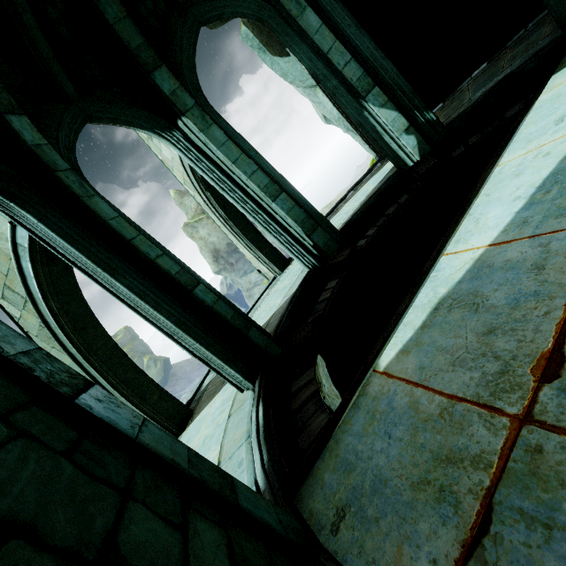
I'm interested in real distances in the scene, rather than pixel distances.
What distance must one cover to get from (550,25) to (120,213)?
31.2 feet

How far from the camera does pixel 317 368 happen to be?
4.64 m

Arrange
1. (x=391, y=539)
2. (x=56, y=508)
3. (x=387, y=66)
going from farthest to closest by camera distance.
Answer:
(x=387, y=66) → (x=391, y=539) → (x=56, y=508)

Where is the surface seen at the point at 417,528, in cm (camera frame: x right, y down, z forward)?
(79, 143, 165)

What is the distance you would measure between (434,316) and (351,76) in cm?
609

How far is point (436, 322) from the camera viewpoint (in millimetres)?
2672

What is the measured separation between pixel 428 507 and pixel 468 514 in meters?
0.23

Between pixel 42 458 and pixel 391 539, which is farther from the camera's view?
pixel 391 539

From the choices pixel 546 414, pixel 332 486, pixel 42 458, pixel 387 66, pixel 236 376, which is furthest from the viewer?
pixel 387 66

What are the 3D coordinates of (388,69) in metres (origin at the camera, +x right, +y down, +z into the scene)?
(2.35, -4.75, 6.29)

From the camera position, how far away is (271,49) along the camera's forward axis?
29.8 feet

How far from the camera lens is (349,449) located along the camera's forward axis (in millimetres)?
2436

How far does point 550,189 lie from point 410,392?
236 centimetres

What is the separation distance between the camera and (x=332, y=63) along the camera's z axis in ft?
20.8

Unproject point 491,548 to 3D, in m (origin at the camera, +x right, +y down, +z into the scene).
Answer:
(1.00, 1.27, 1.36)

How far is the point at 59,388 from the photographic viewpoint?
1557 millimetres

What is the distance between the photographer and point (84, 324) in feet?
18.6

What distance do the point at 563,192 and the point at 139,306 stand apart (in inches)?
213

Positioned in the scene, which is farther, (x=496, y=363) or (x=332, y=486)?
(x=332, y=486)

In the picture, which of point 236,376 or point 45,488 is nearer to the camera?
point 45,488

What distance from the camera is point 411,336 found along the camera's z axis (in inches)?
110

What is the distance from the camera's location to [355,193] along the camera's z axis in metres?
10.1

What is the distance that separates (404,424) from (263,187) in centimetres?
571
